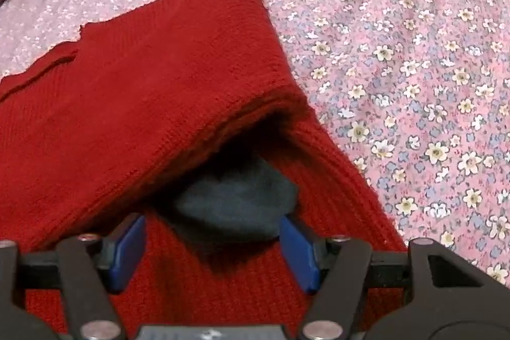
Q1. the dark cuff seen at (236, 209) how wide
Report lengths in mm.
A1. 54mm

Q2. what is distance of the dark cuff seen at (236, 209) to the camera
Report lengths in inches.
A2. 6.5in

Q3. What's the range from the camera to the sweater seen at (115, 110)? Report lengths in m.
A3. 0.223m

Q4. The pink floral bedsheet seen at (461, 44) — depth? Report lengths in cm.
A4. 18.7cm

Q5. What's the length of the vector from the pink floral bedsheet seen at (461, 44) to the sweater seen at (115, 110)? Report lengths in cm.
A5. 21.3cm

